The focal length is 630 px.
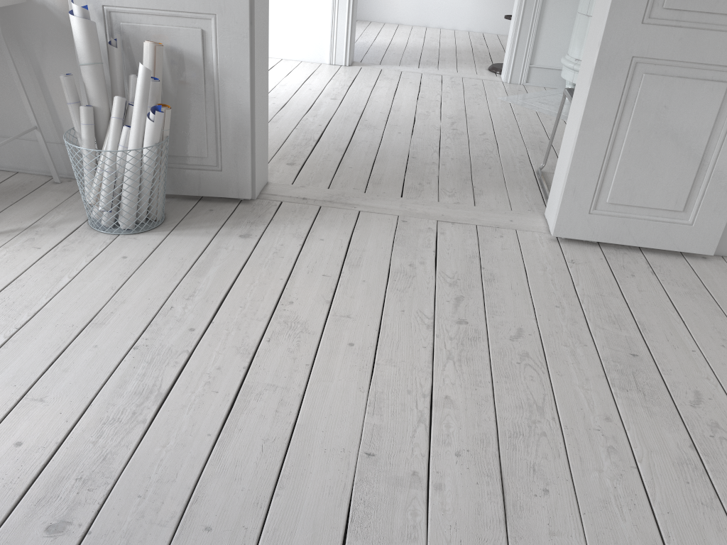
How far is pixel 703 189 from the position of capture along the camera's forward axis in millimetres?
2491

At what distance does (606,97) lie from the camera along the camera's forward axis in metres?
2.37

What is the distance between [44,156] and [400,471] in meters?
2.26

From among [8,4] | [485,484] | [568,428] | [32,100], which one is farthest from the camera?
[32,100]

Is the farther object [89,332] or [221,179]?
[221,179]

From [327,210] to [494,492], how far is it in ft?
5.24

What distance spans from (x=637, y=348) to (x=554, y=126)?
5.38 ft

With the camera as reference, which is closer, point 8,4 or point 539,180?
point 8,4

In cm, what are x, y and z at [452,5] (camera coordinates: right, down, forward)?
(109, -323, 767)

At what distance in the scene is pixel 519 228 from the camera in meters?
2.76

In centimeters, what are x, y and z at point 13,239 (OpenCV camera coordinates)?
(-129, -11, 232)

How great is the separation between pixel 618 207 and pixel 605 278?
1.12 ft

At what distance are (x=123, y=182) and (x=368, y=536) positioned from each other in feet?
5.19

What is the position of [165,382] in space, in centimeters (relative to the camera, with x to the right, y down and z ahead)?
(-54, 30, 170)

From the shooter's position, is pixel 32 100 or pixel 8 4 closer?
pixel 8 4

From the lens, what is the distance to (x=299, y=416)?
1631mm

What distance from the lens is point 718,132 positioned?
239 centimetres

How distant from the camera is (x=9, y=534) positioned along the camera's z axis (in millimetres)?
1270

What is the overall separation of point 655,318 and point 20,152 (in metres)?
2.73

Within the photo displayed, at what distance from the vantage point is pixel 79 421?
5.09 feet

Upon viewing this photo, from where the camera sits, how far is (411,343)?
195 centimetres

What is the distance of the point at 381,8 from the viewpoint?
7786 mm

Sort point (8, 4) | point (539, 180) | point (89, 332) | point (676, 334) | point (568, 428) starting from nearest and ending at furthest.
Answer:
1. point (568, 428)
2. point (89, 332)
3. point (676, 334)
4. point (8, 4)
5. point (539, 180)
